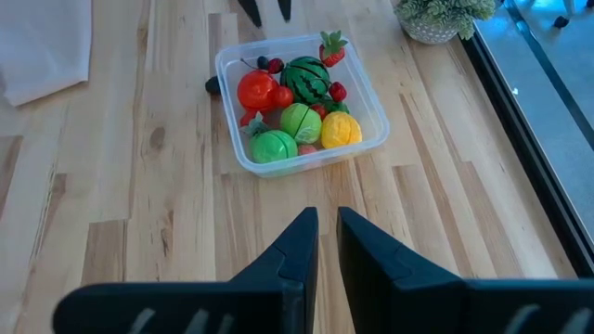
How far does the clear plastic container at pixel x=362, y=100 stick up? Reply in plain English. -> The clear plastic container at pixel x=362, y=100 stands 2.9 in high.
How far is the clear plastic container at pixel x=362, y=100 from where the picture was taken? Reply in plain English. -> The range from the camera to the clear plastic container at pixel x=362, y=100 is 15.0 in.
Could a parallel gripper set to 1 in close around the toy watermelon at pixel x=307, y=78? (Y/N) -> N
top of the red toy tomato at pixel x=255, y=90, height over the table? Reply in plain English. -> The top of the red toy tomato at pixel x=255, y=90 is 2.1 in above the table.
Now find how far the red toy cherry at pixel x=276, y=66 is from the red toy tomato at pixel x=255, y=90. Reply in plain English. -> The direct distance between the red toy tomato at pixel x=255, y=90 and the red toy cherry at pixel x=276, y=66 works out to 1.6 in.
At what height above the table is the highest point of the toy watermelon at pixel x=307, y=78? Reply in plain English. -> The top of the toy watermelon at pixel x=307, y=78 is 2.7 in above the table.
